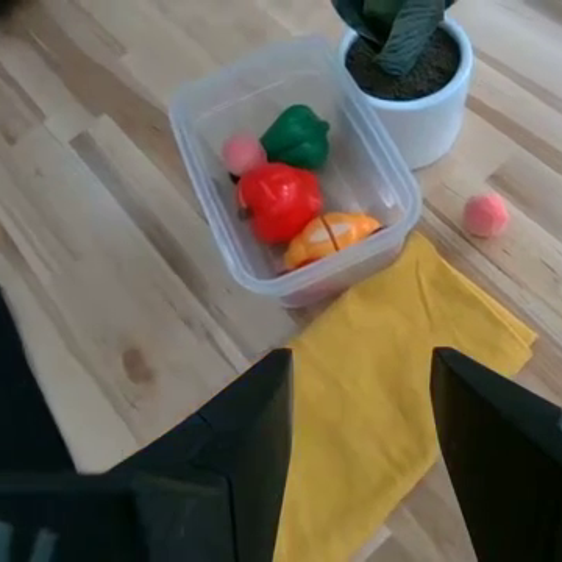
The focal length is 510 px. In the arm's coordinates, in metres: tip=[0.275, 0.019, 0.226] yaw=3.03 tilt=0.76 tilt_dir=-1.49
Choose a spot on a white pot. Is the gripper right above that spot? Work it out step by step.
White pot: at (423, 122)
Spot straight below the gripper: (403, 447)
Offset right in the picture ≈ 0.027 m
Offset up in the picture ≈ 0.210 m
Picture right, in the arm's axes = (cos(yaw), sin(yaw)) = (cos(3.03), sin(3.03)) = (-0.994, 0.111)
Picture up, in the arm's axes = (-sin(yaw), cos(yaw)) = (-0.111, -0.994)
Move = offset right × picture right + offset up × picture up = 0.027 × (-0.994, 0.111) + 0.210 × (-0.111, -0.994) = (-0.050, -0.206) m
Target = tip + move = (0.275, 0.019) + (-0.050, -0.206) = (0.225, -0.187) m
Distance to move = √((-0.050)² + (-0.206)²) = 0.212 m
Lined up (within 0.02 m)? 0.212 ≥ 0.02, so no
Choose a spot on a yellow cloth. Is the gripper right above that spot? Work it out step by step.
Yellow cloth: at (416, 309)
Spot straight below the gripper: (403, 447)
Offset right in the picture ≈ 0.013 m
Offset up in the picture ≈ 0.090 m
Picture right, in the arm's axes = (cos(yaw), sin(yaw)) = (cos(3.03), sin(3.03)) = (-0.994, 0.111)
Picture up, in the arm's axes = (-sin(yaw), cos(yaw)) = (-0.111, -0.994)
Move = offset right × picture right + offset up × picture up = 0.013 × (-0.994, 0.111) + 0.090 × (-0.111, -0.994) = (-0.023, -0.088) m
Target = tip + move = (0.275, 0.019) + (-0.023, -0.088) = (0.252, -0.069) m
Distance to move = √((-0.023)² + (-0.088)²) = 0.091 m
Lined up (within 0.02 m)? 0.091 ≥ 0.02, so no
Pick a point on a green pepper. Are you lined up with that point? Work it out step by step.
Green pepper: at (295, 139)
Spot straight below the gripper: (403, 447)
Offset right in the picture ≈ -0.066 m
Offset up in the picture ≈ 0.216 m
Picture right, in the arm's axes = (cos(yaw), sin(yaw)) = (cos(3.03), sin(3.03)) = (-0.994, 0.111)
Picture up, in the arm's axes = (-sin(yaw), cos(yaw)) = (-0.111, -0.994)
Move = offset right × picture right + offset up × picture up = -0.066 × (-0.994, 0.111) + 0.216 × (-0.111, -0.994) = (0.042, -0.222) m
Target = tip + move = (0.275, 0.019) + (0.042, -0.222) = (0.317, -0.203) m
Distance to move = √(0.042² + (-0.222)²) = 0.226 m
Lined up (within 0.02 m)? 0.226 ≥ 0.02, so no
